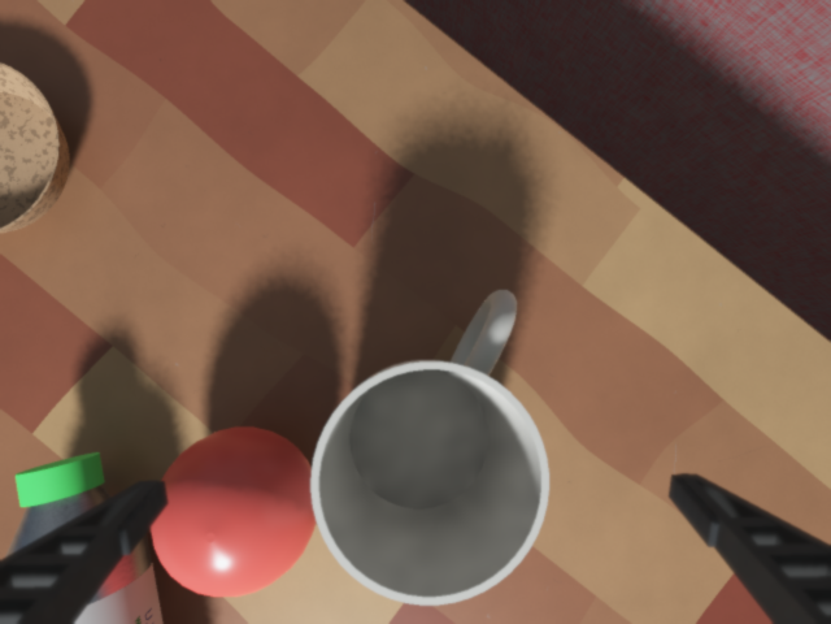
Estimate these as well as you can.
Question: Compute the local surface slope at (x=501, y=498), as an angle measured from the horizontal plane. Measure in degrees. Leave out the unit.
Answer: 87

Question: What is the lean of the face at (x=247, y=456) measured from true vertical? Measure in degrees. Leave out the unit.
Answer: 37

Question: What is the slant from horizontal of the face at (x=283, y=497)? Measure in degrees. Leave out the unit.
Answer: 50

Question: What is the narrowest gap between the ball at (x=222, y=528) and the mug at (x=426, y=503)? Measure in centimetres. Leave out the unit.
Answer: 0.9

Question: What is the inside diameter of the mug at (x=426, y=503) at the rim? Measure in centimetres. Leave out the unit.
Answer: 7.5

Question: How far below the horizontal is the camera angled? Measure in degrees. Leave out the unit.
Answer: 86

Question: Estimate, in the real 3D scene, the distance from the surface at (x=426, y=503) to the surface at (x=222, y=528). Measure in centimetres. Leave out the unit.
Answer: 10.0

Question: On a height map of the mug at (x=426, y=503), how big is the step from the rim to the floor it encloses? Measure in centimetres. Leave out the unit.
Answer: 7.8

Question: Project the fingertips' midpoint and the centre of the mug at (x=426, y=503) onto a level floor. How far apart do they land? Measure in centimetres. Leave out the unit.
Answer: 2.0

